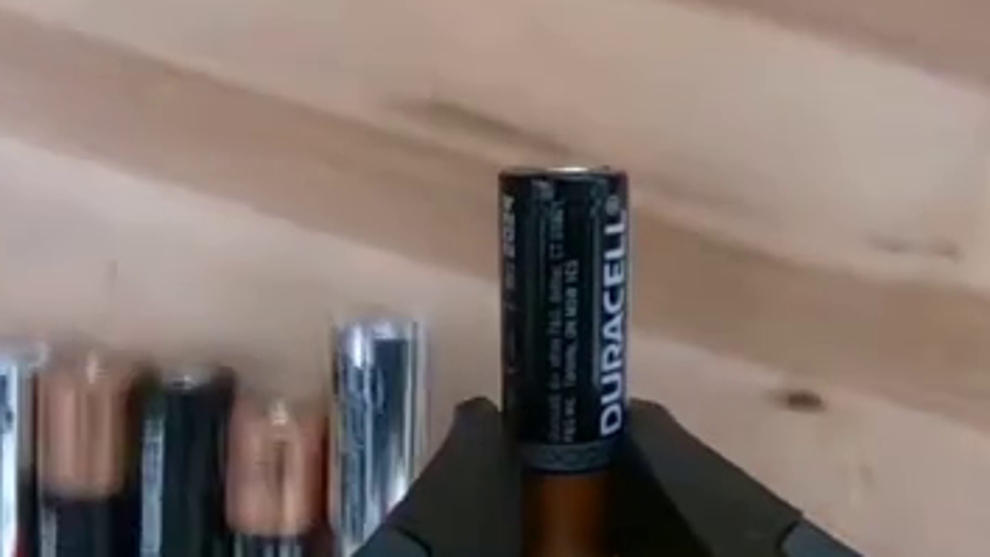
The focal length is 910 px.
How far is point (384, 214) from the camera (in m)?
0.130
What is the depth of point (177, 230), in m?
0.133
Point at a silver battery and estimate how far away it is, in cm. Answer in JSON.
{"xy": [378, 345], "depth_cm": 12.3}
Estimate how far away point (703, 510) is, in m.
0.077
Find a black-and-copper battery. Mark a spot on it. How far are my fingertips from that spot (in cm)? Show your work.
Where the fingertips would meet: at (582, 446), depth ≈ 10.9 cm
Black-and-copper battery: at (566, 205), depth ≈ 9.5 cm
Ahead = object depth - fingertip depth = 9.5 - 10.9 = -1.4 cm
Right of the fingertips ≈ -0.3 cm
Down from the fingertips ≈ -2.7 cm
Total distance = sqrt(ahead^2 + right^2 + down^2) = sqrt((-1.4)^2 + (-0.3)^2 + (-2.7)^2) = 3.1 cm
